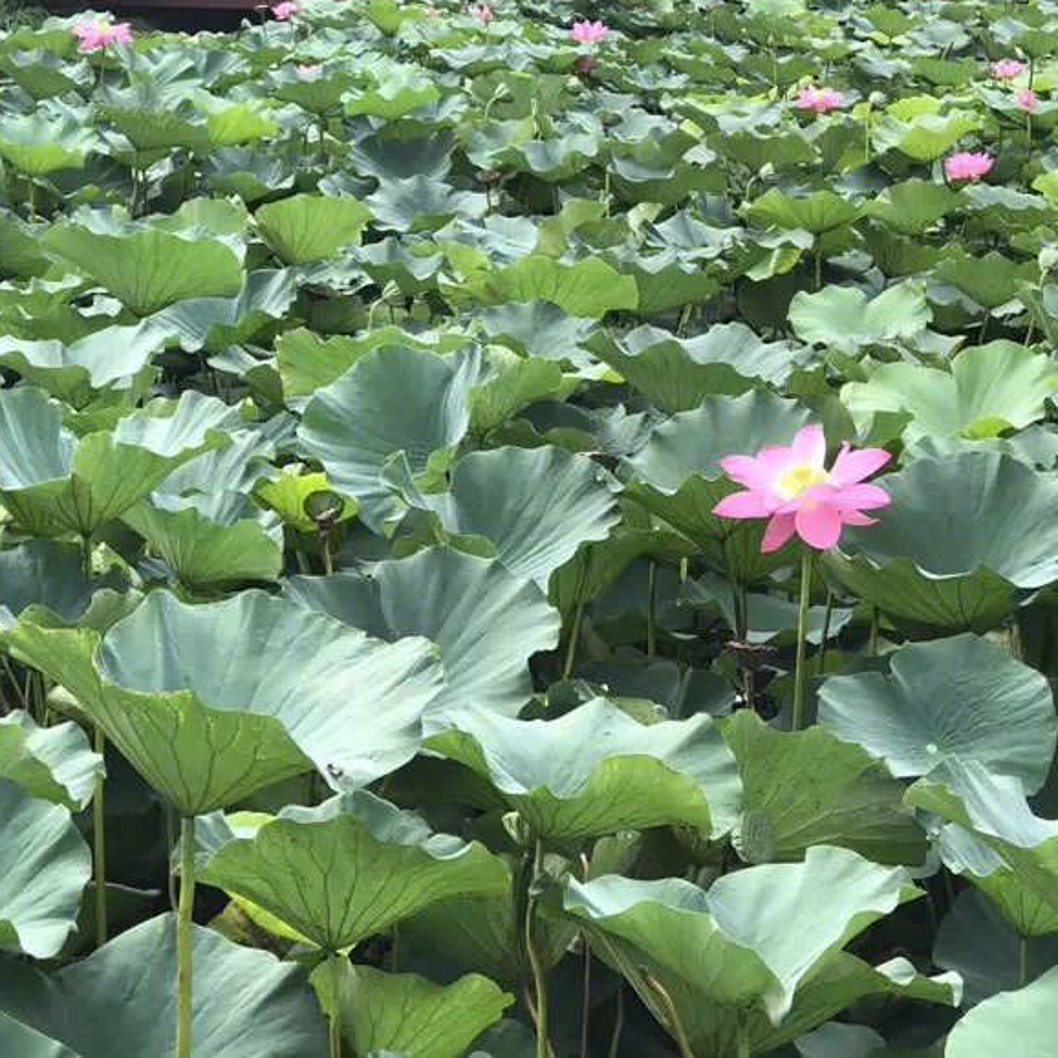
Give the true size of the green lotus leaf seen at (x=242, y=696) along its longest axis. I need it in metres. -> 0.454m.
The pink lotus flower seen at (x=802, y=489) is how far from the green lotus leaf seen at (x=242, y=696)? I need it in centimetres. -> 73.9cm.
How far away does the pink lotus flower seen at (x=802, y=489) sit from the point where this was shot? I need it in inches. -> 142.8in.
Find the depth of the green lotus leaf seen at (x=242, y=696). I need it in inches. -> 130.6in.
